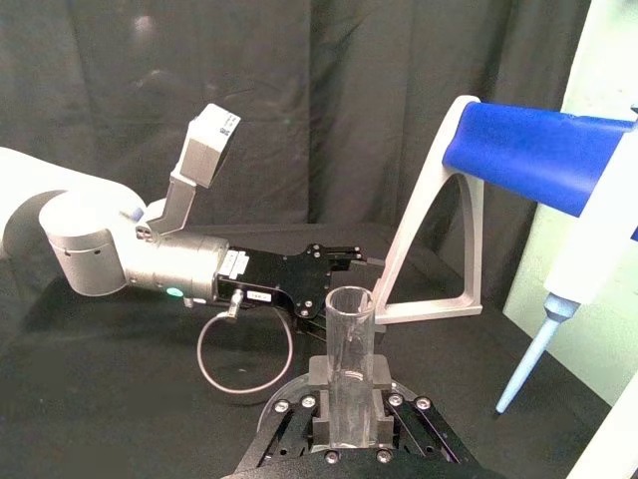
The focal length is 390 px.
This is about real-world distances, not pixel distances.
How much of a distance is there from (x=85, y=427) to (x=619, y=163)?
17.14 inches

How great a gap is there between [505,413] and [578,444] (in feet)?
0.20

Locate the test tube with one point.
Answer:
(349, 359)

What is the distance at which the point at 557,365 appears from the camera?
1.490 ft

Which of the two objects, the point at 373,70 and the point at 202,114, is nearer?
the point at 202,114

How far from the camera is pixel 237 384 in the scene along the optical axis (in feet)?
1.26

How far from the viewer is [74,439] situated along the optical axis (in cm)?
31.7

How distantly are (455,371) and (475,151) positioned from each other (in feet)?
0.78

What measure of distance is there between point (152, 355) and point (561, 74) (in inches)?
32.78

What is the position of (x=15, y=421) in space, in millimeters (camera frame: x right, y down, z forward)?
(-256, 153, 329)

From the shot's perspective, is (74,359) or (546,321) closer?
(546,321)

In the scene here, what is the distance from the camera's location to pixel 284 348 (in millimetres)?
442

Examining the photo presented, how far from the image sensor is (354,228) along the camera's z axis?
807 millimetres

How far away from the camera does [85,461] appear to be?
0.30 meters

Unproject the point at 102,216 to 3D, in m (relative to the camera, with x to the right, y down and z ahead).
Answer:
(-0.182, -0.021, 0.329)

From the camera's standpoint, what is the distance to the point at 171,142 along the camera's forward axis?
707mm

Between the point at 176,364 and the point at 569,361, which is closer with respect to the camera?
the point at 176,364

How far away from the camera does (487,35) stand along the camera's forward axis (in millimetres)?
712
